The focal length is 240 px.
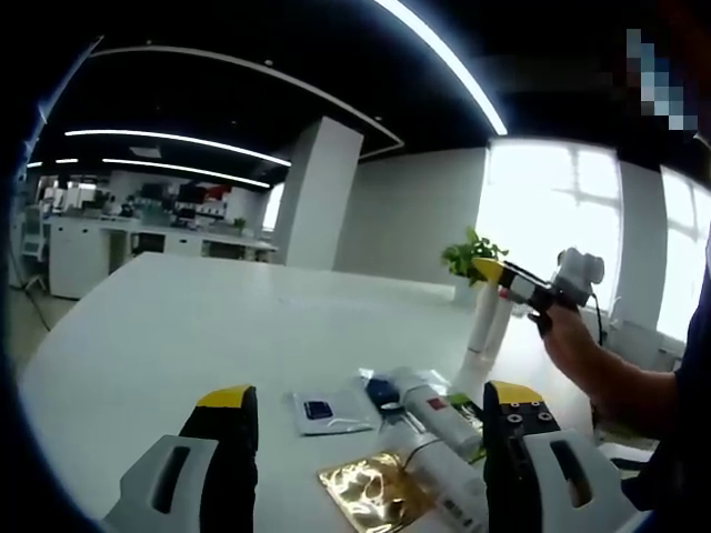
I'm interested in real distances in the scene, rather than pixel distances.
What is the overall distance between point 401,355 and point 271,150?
15.301 feet

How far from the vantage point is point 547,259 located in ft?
6.086

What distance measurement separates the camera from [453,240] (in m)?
2.616

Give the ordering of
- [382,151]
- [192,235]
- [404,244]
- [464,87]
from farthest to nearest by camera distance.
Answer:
[382,151] → [404,244] → [192,235] → [464,87]

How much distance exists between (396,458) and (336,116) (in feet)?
11.706

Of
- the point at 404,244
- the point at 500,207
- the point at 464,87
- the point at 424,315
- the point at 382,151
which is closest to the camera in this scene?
the point at 424,315

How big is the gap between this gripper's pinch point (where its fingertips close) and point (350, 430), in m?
0.092

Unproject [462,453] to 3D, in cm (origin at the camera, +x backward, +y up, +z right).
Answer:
(-12.1, -12.3, 6.8)

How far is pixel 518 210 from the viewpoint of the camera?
2.095 metres

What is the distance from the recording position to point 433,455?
0.390 feet

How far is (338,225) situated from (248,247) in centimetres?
125.8

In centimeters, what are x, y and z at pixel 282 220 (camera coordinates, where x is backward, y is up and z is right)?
(-293.2, 76.6, -111.2)

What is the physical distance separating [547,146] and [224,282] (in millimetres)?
3106

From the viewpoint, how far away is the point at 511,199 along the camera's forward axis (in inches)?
84.38

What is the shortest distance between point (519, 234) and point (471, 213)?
632mm

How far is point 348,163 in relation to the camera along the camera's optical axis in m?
3.102

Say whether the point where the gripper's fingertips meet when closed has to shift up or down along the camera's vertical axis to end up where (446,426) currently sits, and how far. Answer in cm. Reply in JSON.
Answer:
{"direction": "down", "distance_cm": 6.5}

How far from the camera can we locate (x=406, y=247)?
3.080 metres

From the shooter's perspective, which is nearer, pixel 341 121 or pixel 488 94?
pixel 488 94

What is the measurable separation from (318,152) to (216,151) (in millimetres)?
2516

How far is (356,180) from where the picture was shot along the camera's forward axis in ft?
12.716

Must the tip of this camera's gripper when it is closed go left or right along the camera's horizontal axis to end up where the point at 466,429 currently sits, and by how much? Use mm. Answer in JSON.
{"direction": "right", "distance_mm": 78}

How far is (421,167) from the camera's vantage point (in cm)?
300.6

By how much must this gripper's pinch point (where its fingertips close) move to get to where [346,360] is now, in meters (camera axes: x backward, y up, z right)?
(-0.178, -0.060, -0.025)

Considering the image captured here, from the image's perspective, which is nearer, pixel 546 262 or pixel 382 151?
pixel 546 262

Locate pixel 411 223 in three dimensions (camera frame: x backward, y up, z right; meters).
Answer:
(-3.058, 0.726, 0.604)

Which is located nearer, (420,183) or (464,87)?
(464,87)
